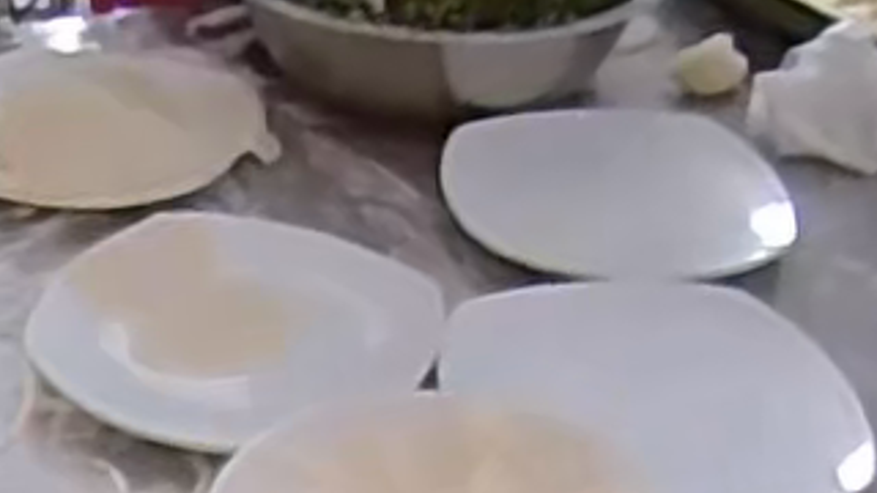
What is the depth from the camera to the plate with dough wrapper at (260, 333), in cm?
75.6
